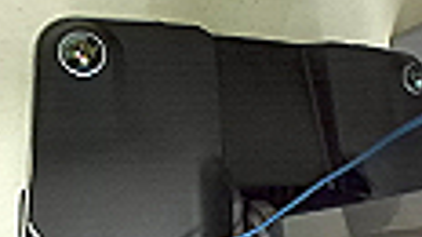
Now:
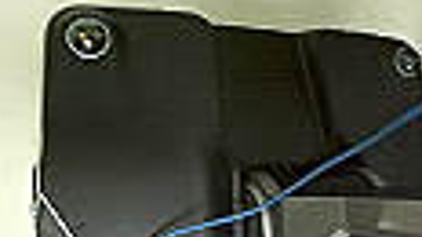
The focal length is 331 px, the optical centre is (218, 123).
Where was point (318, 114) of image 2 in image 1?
[322, 132]
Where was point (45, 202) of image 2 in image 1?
[34, 232]
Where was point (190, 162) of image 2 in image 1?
[189, 187]
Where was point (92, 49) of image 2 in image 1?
[86, 66]
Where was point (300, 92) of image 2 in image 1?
[304, 108]
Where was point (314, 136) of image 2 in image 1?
[318, 155]
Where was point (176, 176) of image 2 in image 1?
[173, 203]
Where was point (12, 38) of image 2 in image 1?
[2, 40]
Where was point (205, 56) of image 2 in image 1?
[206, 72]
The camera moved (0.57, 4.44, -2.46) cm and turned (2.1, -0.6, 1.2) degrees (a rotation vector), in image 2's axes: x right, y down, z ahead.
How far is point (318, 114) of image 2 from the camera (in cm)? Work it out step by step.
Match in image 1: (322, 132)
Lens distortion: small
Corrected for the turn = (322, 132) rotated by (-2.1, 0.6, -1.2) degrees = (326, 142)
Shift in y = 142 − 114 = 28 px
Pixels from centre = 142 − 123 = 19 px
Depth = (focal length × move down − pixels from centre × move ahead) ÷ shift = (331 × 4.44 − 19 × (-2.46)) ÷ 28 = (1469.64 − (-46.74)) ÷ 28 = 1516.38 ÷ 28 = 54.2 cm
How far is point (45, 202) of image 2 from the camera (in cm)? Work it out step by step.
Match in image 1: (34, 232)
Lens distortion: small
Corrected for the turn = (34, 232) rotated by (-2.1, 0.6, -1.2) degrees = (39, 249)
Shift in y = 249 − 202 = 47 px
Pixels from centre = 249 − 123 = 126 px
Depth = (focal length × move down − pixels from centre × move ahead) ÷ shift = (331 × 4.44 − 126 × (-2.46)) ÷ 47 = (1469.64 − (-309.96)) ÷ 47 = 1779.6 ÷ 47 = 37.9 cm
